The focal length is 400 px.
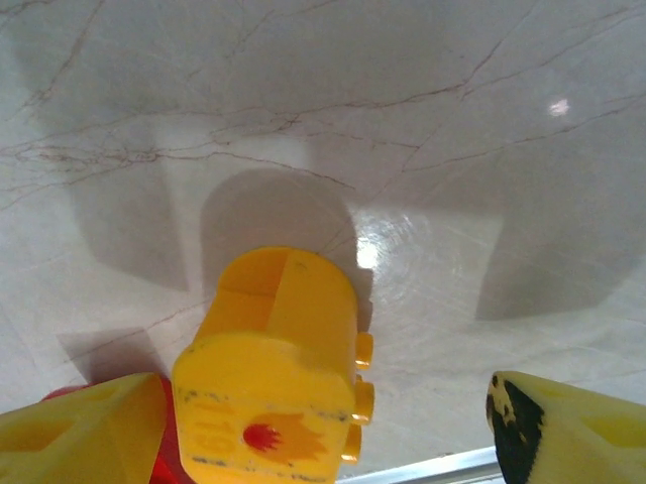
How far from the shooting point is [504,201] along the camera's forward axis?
0.285ft

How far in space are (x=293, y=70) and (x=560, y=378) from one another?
11.0 centimetres

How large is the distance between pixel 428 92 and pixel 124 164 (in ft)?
0.226

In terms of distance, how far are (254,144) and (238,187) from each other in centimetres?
1.1

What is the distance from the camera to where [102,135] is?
0.088m

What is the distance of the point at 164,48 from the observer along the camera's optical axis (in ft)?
0.254

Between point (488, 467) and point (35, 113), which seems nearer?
point (35, 113)

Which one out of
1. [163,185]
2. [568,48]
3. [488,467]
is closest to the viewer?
[568,48]

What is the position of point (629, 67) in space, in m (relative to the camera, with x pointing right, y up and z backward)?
(0.056, 0.032, -0.071)

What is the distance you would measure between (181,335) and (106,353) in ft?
0.095

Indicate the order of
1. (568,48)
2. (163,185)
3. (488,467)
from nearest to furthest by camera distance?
(568,48) → (163,185) → (488,467)

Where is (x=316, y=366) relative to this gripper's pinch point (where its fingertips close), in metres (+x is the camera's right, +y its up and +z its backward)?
(-0.002, 0.011, 0.016)

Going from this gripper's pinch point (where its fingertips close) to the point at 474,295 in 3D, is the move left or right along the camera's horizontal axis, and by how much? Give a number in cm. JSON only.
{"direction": "right", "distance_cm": 3.8}

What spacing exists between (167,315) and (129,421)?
0.132 ft

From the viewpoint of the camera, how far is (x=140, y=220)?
99mm

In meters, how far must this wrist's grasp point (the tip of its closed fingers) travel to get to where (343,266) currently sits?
0.030

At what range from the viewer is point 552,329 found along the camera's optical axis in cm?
10.4

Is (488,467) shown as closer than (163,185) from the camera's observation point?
No

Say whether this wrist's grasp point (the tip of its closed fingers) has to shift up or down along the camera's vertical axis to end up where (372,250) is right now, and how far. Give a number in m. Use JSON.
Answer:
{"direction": "up", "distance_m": 0.033}

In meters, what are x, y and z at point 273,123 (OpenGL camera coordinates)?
(-0.010, 0.025, -0.083)

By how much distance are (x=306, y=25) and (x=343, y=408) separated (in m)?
0.075

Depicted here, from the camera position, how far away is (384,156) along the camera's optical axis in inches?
3.32

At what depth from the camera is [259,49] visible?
2.99 inches

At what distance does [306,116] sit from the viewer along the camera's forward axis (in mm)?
82

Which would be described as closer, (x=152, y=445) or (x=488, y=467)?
(x=152, y=445)

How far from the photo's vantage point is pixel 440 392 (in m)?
0.120

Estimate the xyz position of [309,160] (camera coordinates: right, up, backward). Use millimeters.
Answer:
(-2, 18, -87)
